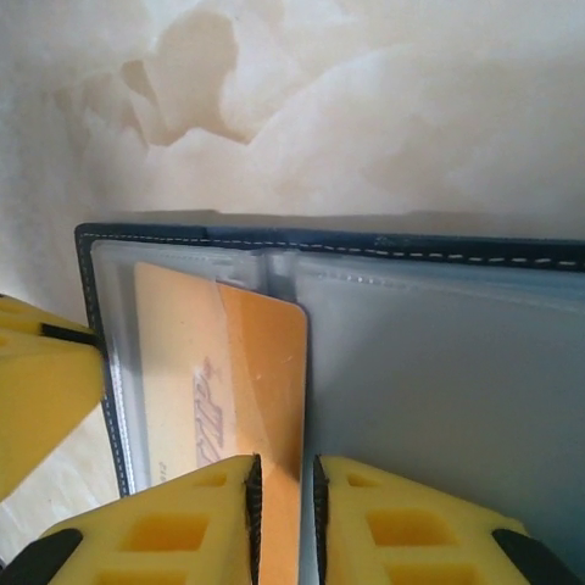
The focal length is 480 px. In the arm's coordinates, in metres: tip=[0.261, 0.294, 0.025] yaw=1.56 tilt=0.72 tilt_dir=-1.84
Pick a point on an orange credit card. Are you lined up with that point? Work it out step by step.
Orange credit card: at (218, 366)
Where the gripper would land, going straight down: (307, 464)
Offset right in the image ≈ -0.025 m
Offset up in the image ≈ 0.015 m
Image right, in the arm's axes = (cos(yaw), sin(yaw)) = (cos(1.56), sin(1.56)) = (0.011, 1.000)
Image up, in the arm's axes = (-sin(yaw), cos(yaw)) = (-1.000, 0.011)
Move = offset right * image right + offset up * image up = -0.025 * (0.011, 1.000) + 0.015 * (-1.000, 0.011) = (-0.015, -0.025) m
Target = tip + move = (0.261, 0.294) + (-0.015, -0.025) = (0.246, 0.269) m
Distance to move = sqrt((-0.015)^2 + (-0.025)^2) = 0.029 m
Lined up (within 0.02 m)? 0.029 >= 0.02, so no
